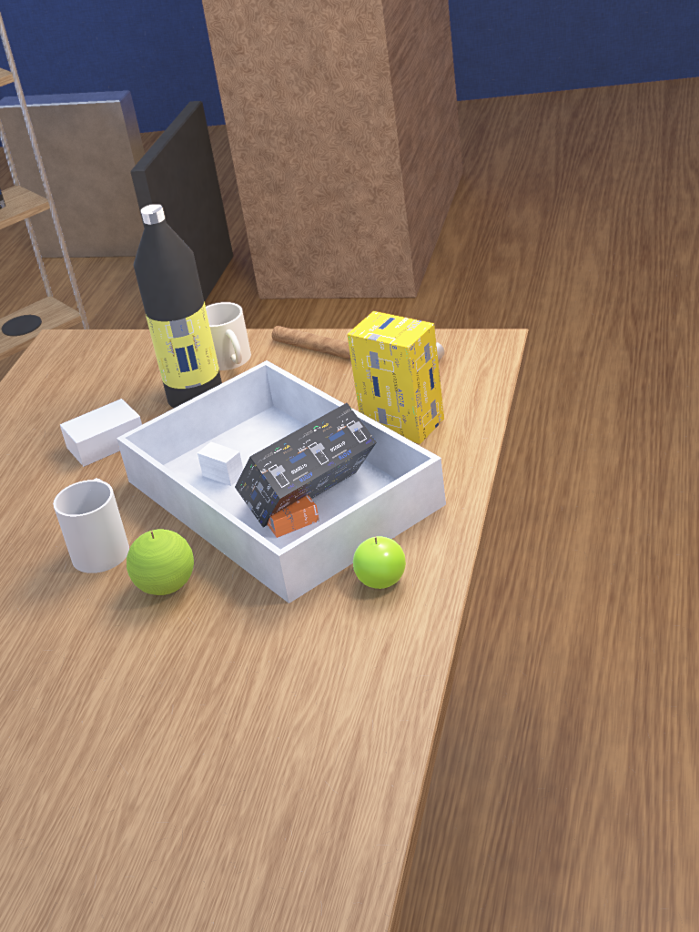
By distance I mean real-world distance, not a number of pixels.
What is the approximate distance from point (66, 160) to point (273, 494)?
281.4cm

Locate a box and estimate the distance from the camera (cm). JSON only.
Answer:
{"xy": [305, 462], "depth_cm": 166.7}

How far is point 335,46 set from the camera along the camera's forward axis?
11.251 feet

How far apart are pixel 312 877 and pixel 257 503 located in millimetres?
563

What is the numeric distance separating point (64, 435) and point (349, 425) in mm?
472

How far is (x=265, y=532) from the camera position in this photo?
1709 mm

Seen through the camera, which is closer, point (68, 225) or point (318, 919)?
point (318, 919)

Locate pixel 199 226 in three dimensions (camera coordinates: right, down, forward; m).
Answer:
(-0.447, -0.717, 3.917)

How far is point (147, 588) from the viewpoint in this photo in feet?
5.26

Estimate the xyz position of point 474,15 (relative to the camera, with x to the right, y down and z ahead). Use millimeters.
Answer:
(466, -1678, 4877)

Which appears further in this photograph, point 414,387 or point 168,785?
point 414,387

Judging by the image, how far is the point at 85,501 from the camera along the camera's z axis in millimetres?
1716

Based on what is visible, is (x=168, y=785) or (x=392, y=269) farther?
(x=392, y=269)

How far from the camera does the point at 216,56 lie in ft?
11.55

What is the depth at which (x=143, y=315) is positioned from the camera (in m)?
3.96

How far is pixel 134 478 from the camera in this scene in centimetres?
182.8

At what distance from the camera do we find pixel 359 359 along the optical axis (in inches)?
71.10

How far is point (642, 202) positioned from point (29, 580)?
2.95 meters
